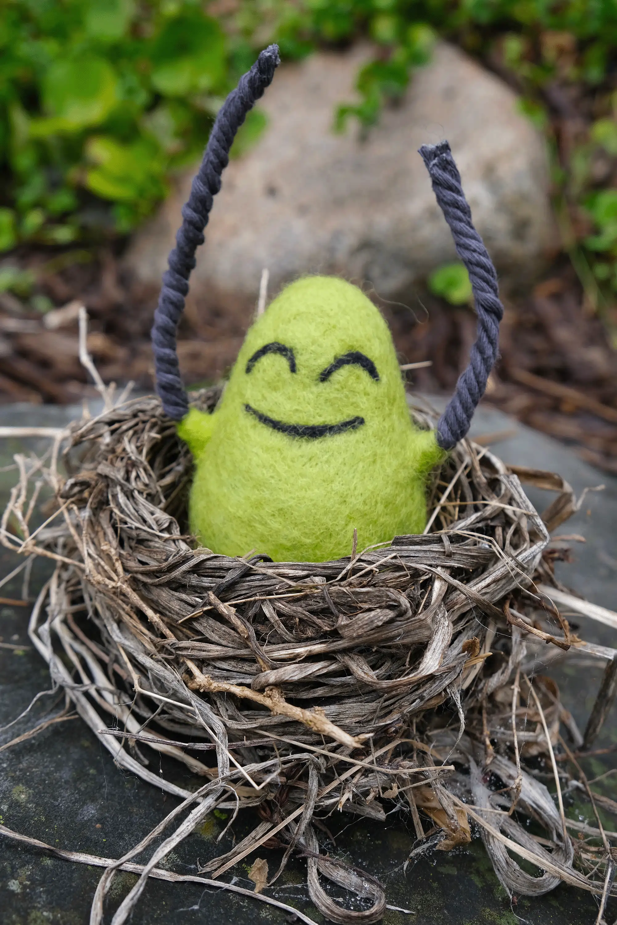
Q1. open gripper how much for the felted green toy?
A1. 3.2 inches

Q2. Real size comparison: the smiling embroidered mouth versus the gray yarn arm at (196, 228). Which is bigger?
A2. the gray yarn arm

Q3. Along the viewing direction, how far away is the smiling embroidered mouth?
A3. 10.9 inches

Q4. I'm wondering how far the smiling embroidered mouth at (306, 427) is from the gray yarn arm at (196, 228).
A4. 2.2 inches

